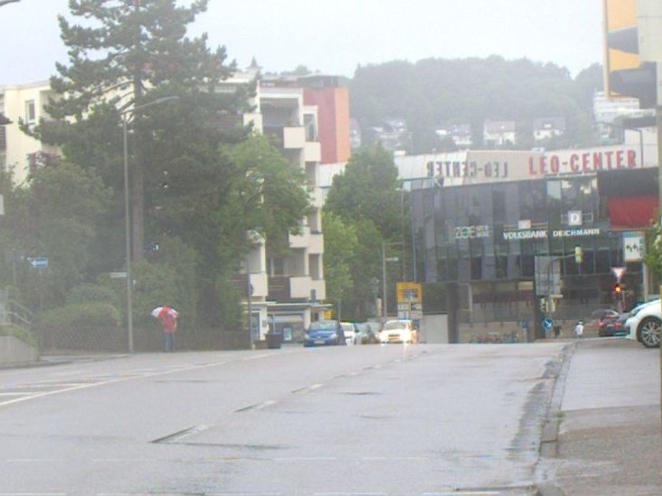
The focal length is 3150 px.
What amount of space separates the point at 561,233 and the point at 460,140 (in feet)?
4.29

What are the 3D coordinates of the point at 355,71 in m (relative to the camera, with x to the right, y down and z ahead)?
(0.23, -1.69, 30.33)

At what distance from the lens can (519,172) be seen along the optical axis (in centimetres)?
3043

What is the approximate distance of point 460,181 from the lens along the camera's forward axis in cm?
3045

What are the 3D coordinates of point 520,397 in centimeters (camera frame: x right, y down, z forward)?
(180, 141, 3012)

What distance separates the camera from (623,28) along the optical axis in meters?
30.2

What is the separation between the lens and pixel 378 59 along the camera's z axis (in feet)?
99.6

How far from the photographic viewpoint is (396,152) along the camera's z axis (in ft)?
99.6

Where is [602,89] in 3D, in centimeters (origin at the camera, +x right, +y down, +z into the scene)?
(259, -150, 3028)

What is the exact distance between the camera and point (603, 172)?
3027 cm

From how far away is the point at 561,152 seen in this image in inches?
1192

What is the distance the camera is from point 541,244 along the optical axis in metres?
30.3

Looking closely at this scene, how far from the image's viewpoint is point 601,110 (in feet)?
99.3
